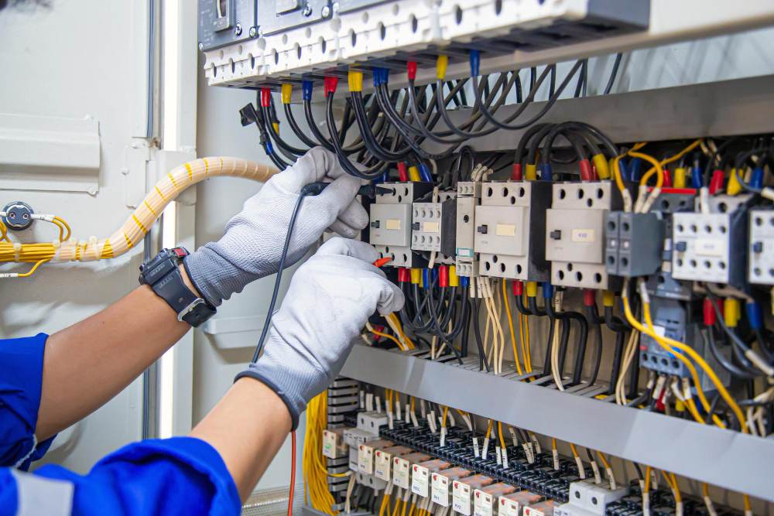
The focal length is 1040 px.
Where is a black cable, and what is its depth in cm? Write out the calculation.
Position in the image: (279, 275)
Edges: (255, 361), (305, 186)
Apparent span = √((305 - 255)² + (361 - 186)²) = 182 px
Real span ≈ 17.9 cm
Distance from the camera = focal length · real span / apparent span = 1040 · 17.9 / 182 = 102.3 cm
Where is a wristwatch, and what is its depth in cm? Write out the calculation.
Position in the image: (175, 286)
Edges: (153, 258), (201, 322)
Apparent span = √((201 - 153)² + (322 - 258)²) = 80 px
Real span ≈ 8.1 cm
Distance from the camera = focal length · real span / apparent span = 1040 · 8.1 / 80 = 105.3 cm
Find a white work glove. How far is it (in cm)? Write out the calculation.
Position in the image: (322, 320)
Edges: (277, 393), (370, 246)
Apparent span = √((370 - 277)² + (393 - 246)²) = 174 px
Real span ≈ 15.8 cm
Distance from the camera = focal length · real span / apparent span = 1040 · 15.8 / 174 = 94.4 cm
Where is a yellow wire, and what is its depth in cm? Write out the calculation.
Position in the image: (693, 356)
Edges: (621, 297), (747, 428)
Apparent span = √((747 - 621)² + (428 - 297)²) = 182 px
Real span ≈ 15.2 cm
Distance from the camera = focal length · real span / apparent span = 1040 · 15.2 / 182 = 86.9 cm
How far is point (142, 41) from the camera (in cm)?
115.8
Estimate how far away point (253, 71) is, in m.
0.977
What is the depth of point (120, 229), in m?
1.130
